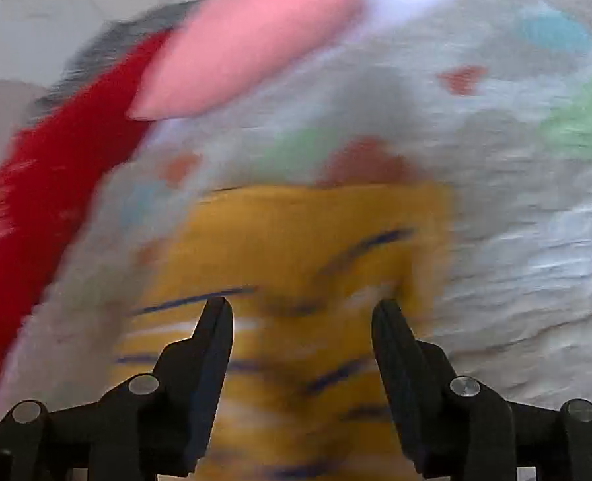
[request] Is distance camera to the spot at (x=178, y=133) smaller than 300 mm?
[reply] no
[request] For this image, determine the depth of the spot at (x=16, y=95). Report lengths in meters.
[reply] That's 1.418 m.
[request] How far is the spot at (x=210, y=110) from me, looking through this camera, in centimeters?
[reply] About 62.8 cm.
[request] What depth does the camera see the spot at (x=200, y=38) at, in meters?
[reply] The spot at (x=200, y=38) sits about 0.543 m away.
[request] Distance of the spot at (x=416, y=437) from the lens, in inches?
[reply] I'd estimate 2.9 in.
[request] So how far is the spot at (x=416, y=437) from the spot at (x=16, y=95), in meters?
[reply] That's roughly 1.968 m.
